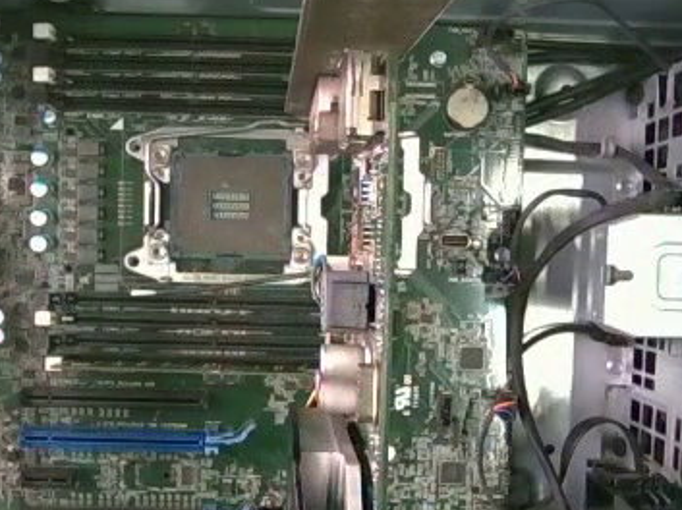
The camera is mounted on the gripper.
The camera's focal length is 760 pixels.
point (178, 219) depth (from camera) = 0.369 m.
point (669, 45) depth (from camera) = 0.386 m.
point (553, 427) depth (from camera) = 0.395 m.
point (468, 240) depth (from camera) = 0.369 m.
